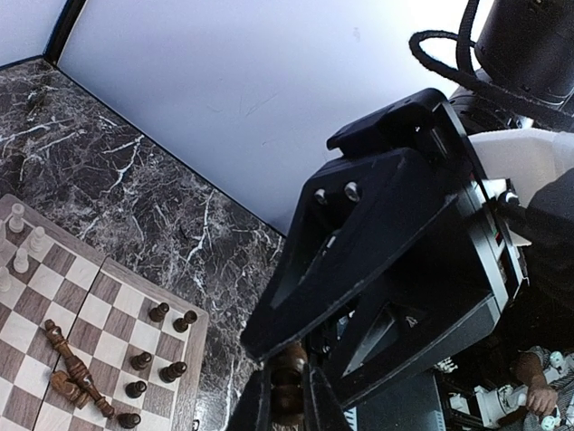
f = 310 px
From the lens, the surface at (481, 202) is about 9.7 cm away.
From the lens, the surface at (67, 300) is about 24.2 cm away.
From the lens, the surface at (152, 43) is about 50.1 cm away.
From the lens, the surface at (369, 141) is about 11.9 cm away.
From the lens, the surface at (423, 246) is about 11.8 cm away.
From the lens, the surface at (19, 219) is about 23.4 cm away.
